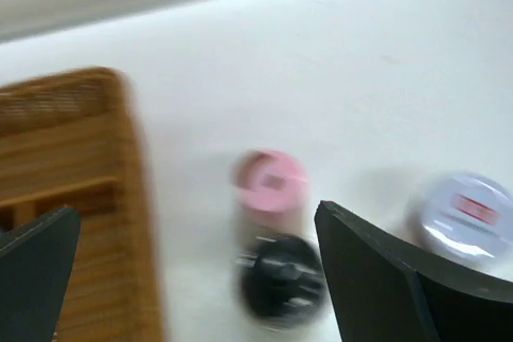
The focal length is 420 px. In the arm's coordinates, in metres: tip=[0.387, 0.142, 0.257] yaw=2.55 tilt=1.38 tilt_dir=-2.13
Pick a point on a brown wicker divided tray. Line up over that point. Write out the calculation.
Brown wicker divided tray: pixel (39, 145)
Going straight down, the gripper lands at: (237, 288)
Gap right in the image ≈ -0.215 m
Gap up in the image ≈ 0.176 m
Image right, in the arm's axes = (cos(yaw), sin(yaw)) = (cos(2.55), sin(2.55)) = (-0.830, 0.558)
Image up, in the arm's axes = (-sin(yaw), cos(yaw)) = (-0.558, -0.830)
Move = gap right · image right + gap up · image up = -0.215 · (-0.830, 0.558) + 0.176 · (-0.558, -0.830) = (0.080, -0.266) m
Goal = tip + move = (0.387, 0.142) + (0.080, -0.266) = (0.467, -0.124) m
Distance to move = √(0.080² + (-0.266)²) = 0.278 m
Already lined up (within 0.02 m)? 0.278 ≥ 0.02, so no
